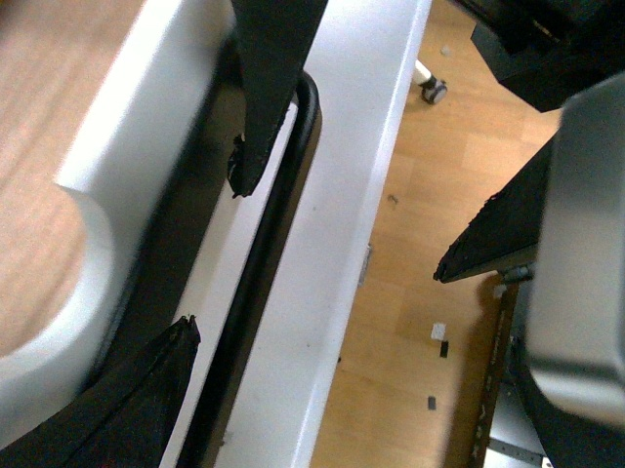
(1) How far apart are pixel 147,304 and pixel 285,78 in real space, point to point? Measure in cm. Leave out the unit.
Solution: 7
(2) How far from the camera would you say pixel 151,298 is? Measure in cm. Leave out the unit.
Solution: 10
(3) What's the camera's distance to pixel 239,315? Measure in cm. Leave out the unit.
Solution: 10
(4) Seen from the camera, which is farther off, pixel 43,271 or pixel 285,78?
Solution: pixel 43,271
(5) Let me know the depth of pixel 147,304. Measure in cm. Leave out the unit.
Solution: 10
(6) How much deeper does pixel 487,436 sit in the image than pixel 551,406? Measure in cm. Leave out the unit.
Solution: 65
